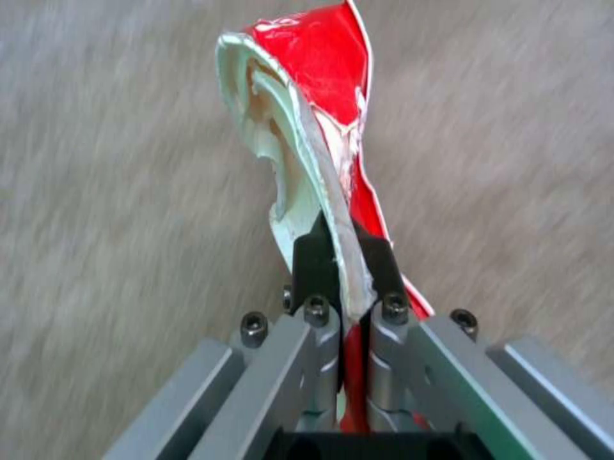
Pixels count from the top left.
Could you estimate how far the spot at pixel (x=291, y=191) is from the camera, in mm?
152 mm
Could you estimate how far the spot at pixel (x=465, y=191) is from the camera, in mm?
211 mm
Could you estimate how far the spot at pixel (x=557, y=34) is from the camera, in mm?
271 mm
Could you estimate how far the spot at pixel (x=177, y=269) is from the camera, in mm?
184 mm
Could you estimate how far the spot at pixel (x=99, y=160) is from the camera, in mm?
207 mm
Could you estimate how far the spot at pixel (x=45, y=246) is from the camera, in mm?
185 mm
